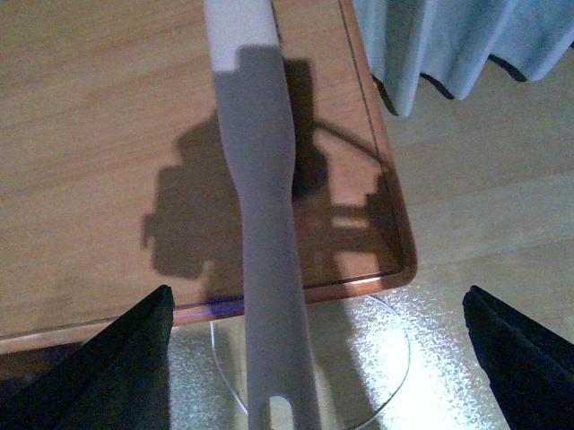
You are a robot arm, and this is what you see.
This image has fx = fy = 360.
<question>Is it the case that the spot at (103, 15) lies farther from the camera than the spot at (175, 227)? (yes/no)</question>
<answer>Yes</answer>
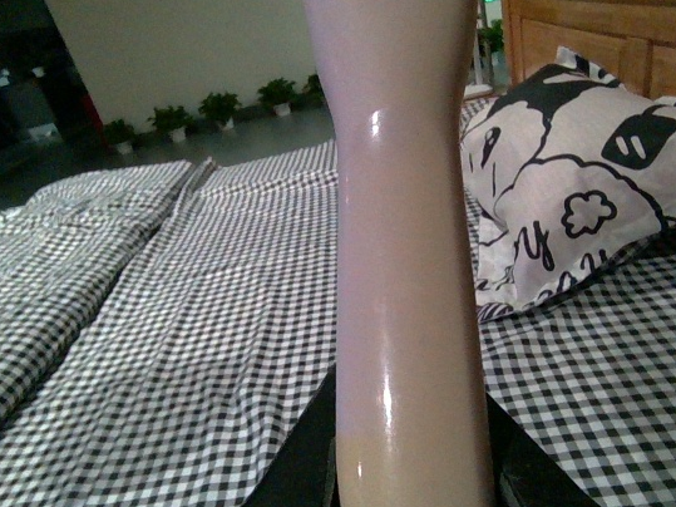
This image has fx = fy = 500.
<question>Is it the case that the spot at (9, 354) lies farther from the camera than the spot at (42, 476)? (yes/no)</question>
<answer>Yes</answer>
